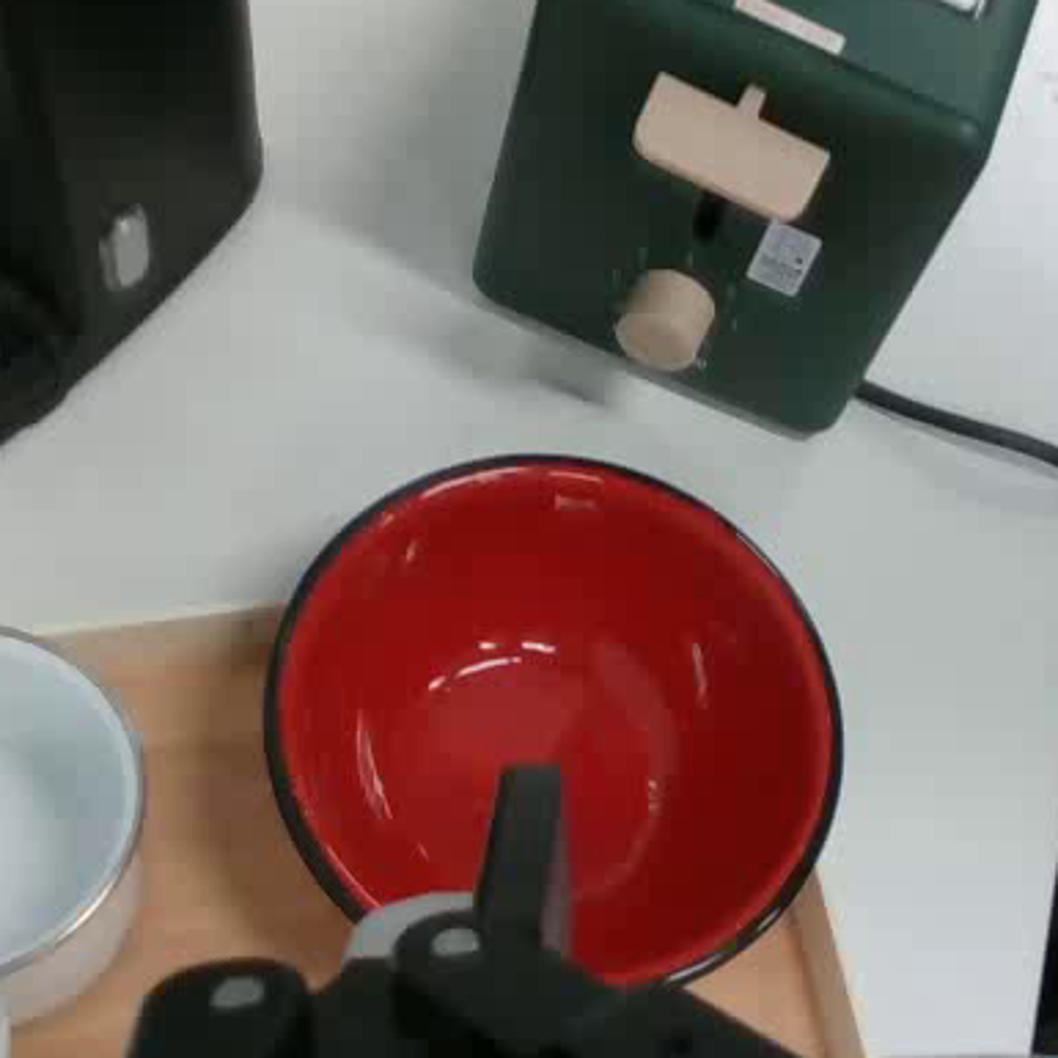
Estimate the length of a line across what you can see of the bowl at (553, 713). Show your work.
Real span ≈ 15.8 cm
Edge pixels: (278, 642), (837, 777)
Span in pixels = √((837 - 278)² + (777 - 642)²) = 575 px
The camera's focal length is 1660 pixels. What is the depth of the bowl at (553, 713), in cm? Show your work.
Depth = focal length · real span / span in pixels = 1660 · 15.8 / 575 = 45.6 cm
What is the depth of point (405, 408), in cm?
54.7
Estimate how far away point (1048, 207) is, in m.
0.646
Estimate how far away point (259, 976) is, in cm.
13.0
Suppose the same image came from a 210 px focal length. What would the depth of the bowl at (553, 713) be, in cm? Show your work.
Depth = focal length · real span / span in pixels = 210 · 15.8 / 575 = 5.8 cm
